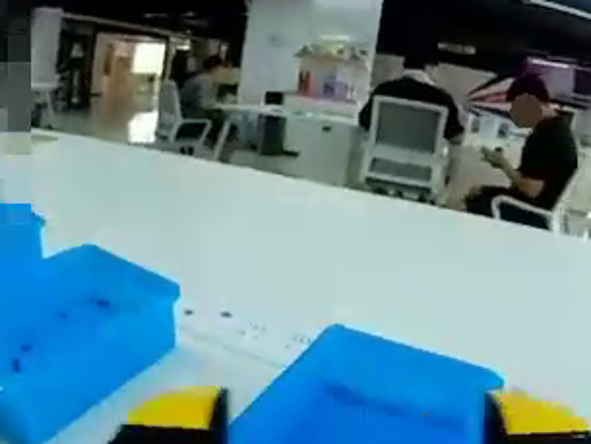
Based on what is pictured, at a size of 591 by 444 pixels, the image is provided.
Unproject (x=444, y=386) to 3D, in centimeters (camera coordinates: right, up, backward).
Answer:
(9.6, -11.1, -24.4)

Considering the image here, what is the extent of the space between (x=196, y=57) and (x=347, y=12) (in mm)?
1732

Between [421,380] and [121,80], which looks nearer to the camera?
[421,380]

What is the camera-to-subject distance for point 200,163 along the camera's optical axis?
102.0 cm

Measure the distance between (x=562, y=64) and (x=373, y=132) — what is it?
146.6cm

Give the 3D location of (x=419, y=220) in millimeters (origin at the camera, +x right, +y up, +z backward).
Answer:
(233, 3, -748)

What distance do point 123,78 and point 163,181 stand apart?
13.409 ft

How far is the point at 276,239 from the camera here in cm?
58.2

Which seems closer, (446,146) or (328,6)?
(446,146)

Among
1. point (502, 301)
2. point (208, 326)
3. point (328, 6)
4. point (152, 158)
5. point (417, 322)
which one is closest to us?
point (208, 326)

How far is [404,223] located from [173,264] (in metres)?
0.422

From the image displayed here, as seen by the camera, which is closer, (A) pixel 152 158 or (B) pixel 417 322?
(B) pixel 417 322

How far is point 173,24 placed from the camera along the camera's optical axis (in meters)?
4.052

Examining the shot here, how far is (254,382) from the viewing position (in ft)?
0.964

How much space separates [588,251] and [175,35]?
447.5cm

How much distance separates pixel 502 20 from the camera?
154.17 inches

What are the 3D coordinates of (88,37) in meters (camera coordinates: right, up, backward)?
(-2.512, 2.084, -4.031)

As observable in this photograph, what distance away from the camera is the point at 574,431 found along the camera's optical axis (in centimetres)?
7.1

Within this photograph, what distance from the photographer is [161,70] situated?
13.800ft

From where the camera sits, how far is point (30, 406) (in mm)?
188

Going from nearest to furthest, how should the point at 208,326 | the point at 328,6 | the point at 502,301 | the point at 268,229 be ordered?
the point at 208,326 → the point at 502,301 → the point at 268,229 → the point at 328,6

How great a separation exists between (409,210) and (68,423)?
0.726 meters

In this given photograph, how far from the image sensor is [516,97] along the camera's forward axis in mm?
1834
